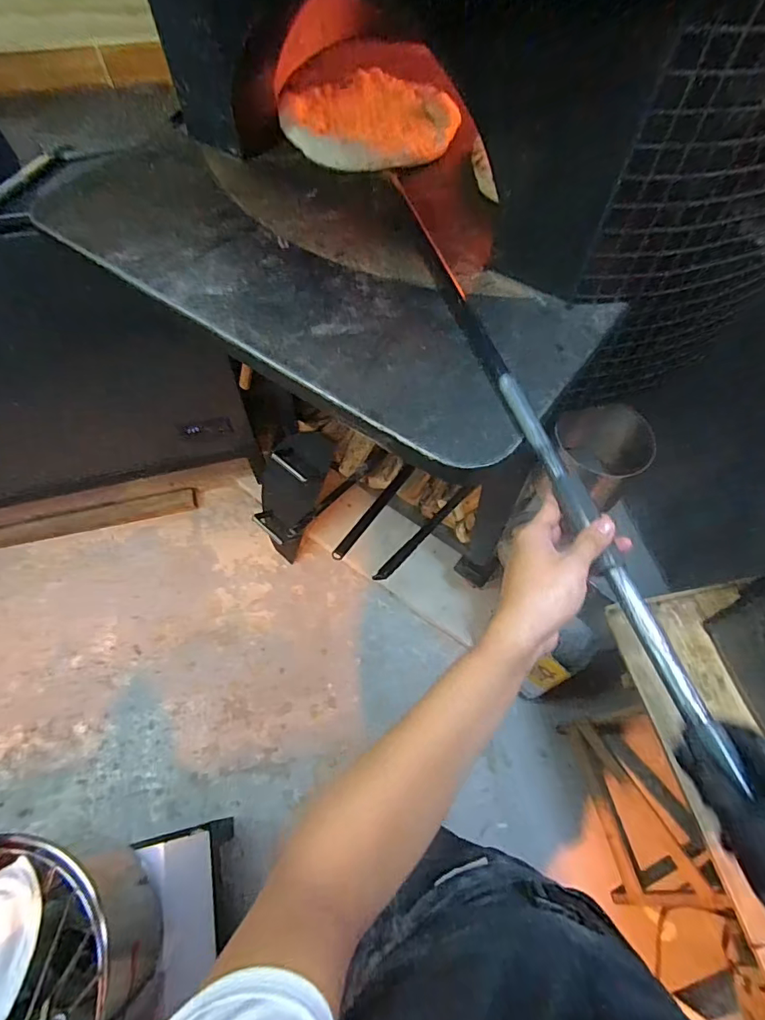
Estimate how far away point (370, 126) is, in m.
0.812
